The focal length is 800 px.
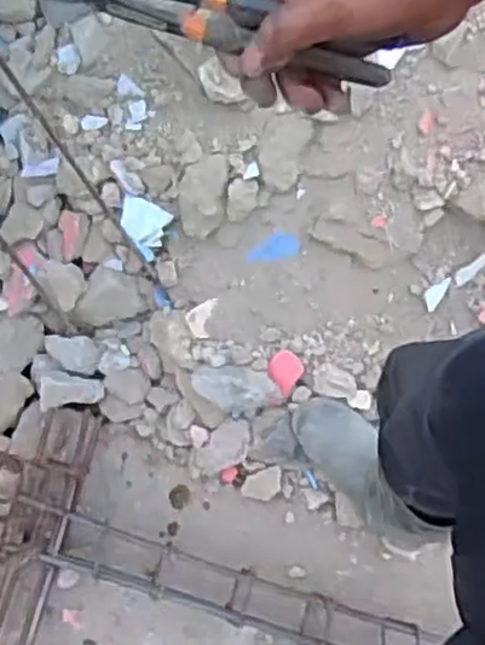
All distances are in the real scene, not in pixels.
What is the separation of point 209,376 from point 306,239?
250mm

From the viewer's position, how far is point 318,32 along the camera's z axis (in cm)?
42.7

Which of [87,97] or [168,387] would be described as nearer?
[87,97]

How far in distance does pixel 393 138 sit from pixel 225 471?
0.564m

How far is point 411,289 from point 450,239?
92 mm

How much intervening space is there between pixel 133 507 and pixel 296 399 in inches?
11.75

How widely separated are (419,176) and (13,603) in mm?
865

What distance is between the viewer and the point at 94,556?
1190mm

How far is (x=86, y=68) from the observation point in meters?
1.181

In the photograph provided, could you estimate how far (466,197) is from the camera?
1.151 metres

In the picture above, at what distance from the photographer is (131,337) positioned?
1.318 meters

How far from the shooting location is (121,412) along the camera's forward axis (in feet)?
4.211

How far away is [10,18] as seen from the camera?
1.183 metres

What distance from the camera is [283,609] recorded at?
1.204 meters

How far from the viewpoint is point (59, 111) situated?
3.966ft

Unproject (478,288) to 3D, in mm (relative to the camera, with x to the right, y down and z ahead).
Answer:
(348, -55, 1238)

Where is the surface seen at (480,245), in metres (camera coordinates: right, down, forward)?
(0.348, -0.117, 1.215)

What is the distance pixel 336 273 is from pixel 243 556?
0.445 meters

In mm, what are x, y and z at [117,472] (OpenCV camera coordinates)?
(-195, 230, 1251)
